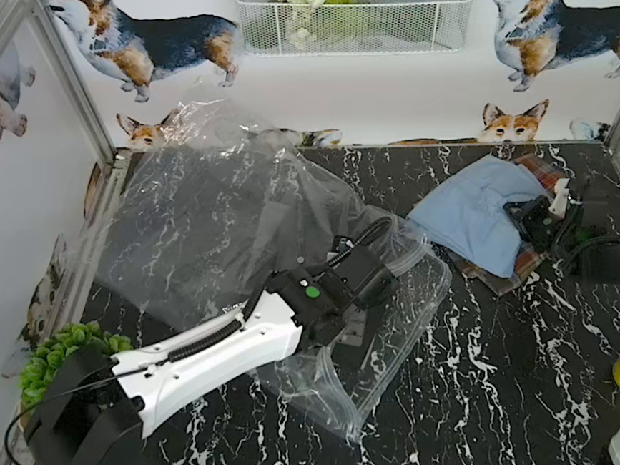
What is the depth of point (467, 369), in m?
0.906
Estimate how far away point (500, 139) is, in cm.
128.4
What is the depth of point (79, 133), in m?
1.173
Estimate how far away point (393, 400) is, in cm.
87.3
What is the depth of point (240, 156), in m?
1.177
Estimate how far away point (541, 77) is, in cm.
115.3
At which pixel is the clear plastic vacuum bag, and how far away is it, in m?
(224, 202), 1.148 m
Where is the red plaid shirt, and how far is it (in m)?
(548, 178), 1.141 m
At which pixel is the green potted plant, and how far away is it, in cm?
(88, 335), 75.9 cm
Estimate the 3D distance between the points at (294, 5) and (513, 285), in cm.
63.1
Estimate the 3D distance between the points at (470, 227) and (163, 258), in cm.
60.6
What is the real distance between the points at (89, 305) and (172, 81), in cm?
47.5
